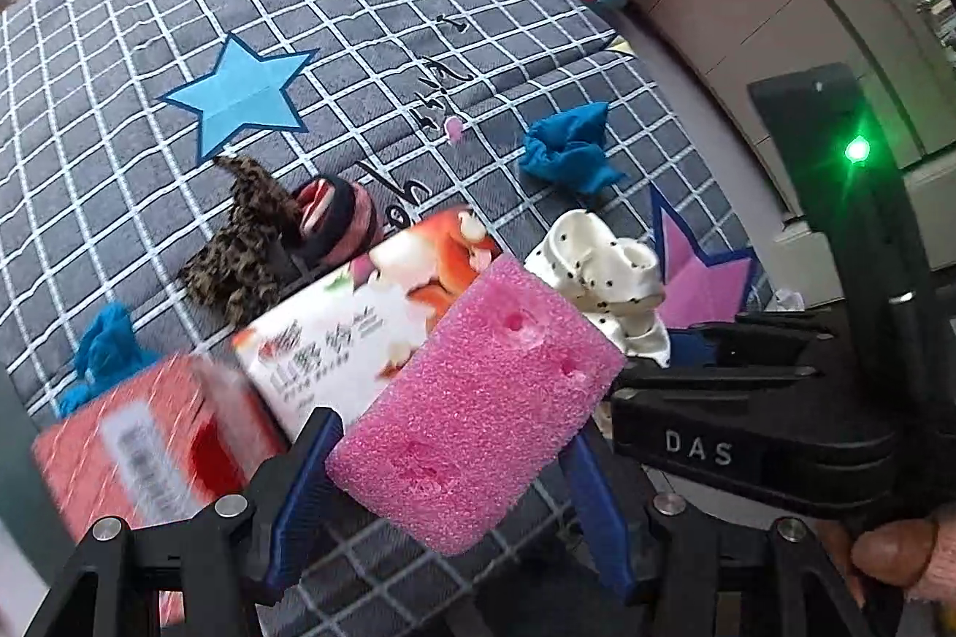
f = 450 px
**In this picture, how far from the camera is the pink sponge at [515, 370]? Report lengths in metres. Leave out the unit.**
0.100

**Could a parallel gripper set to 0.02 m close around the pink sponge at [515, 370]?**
nope

